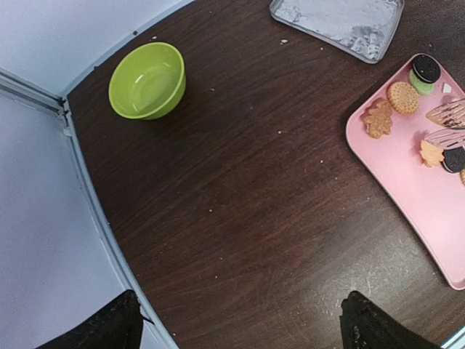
The brown flower cookie seen at [431, 154]: left or right of the hand? -> right
my fingertips and the golden cookie seen at [402, 94]: how far apart, in m? Leave out the unit. -> 0.326
Along the hand's up/down axis, how far is the brown flower cookie seen at [431, 154] from the gripper's pointing line, in m? Leave out the unit. Positive means down. -> -0.016
Up or down, in the image from the gripper's camera, to point the fingers at the green bowl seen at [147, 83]? -> up
What distance is the brown flower cookie seen at [431, 154] from the camera at, in m? Leave out the unit. -> 0.250
How far is the tray seen at [429, 195] from where the fingertips are, in m? Leave out the unit. -> 0.302
Estimate the distance between the camera and the green bowl. I need it in m. Leave out the unit. -> 0.323
